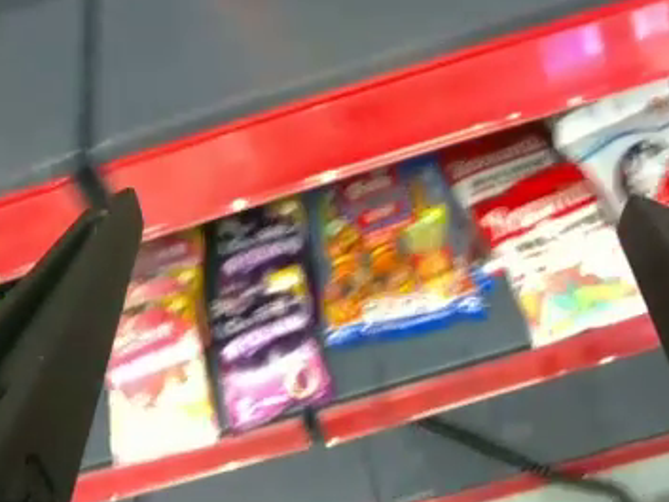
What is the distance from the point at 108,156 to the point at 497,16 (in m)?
0.18

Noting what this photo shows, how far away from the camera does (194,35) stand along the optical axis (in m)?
0.31

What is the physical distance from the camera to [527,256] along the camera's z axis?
2.046 feet

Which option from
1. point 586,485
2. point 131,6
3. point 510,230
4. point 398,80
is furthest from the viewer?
point 586,485

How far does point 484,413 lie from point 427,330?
0.41m

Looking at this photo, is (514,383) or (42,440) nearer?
(42,440)

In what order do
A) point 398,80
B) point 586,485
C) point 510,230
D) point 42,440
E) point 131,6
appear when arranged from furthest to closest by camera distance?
point 586,485 > point 510,230 > point 131,6 > point 398,80 > point 42,440

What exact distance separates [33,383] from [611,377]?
1.02 meters

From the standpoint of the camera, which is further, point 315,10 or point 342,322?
point 342,322

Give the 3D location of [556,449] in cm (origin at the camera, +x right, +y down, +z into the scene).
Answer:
(33.6, 30.1, 94.5)

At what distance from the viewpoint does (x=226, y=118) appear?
279 mm

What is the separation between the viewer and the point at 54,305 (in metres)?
0.09

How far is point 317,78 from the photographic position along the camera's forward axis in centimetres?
27.5

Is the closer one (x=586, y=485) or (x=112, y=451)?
(x=112, y=451)

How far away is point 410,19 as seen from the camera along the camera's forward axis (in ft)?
0.93

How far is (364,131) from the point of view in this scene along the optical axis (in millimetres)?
282

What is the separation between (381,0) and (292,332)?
421 millimetres

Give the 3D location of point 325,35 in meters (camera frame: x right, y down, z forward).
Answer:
(-0.004, -0.101, 0.290)

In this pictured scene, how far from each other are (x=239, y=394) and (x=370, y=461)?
16.44 inches

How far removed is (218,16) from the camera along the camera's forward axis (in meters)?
0.32

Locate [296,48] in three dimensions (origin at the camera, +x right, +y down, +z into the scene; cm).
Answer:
(-1.8, -9.4, 29.0)

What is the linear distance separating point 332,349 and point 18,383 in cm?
57.9

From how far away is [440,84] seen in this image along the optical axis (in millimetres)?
274
